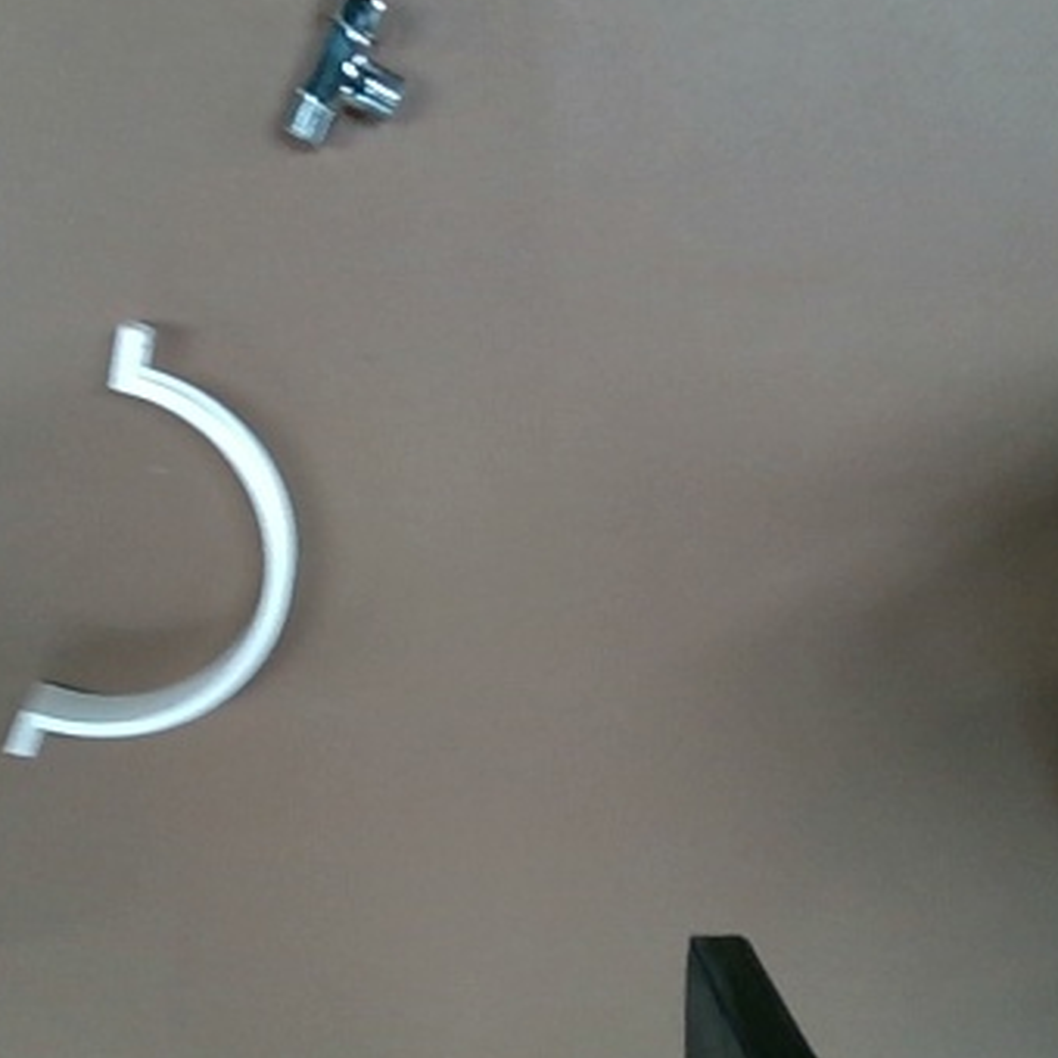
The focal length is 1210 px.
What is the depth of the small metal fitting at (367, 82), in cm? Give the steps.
Actual size ≈ 3.4 cm
Edge pixels: (319, 62), (402, 97)
Size in the image = sqrt((402 - 319)^2 + (97 - 62)^2) = 90 px
Depth = focal length * actual size / size in the image = 1210 * 3.4 / 90 = 45.7 cm
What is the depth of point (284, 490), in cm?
51.4
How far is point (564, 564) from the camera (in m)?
0.529
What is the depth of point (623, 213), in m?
0.489
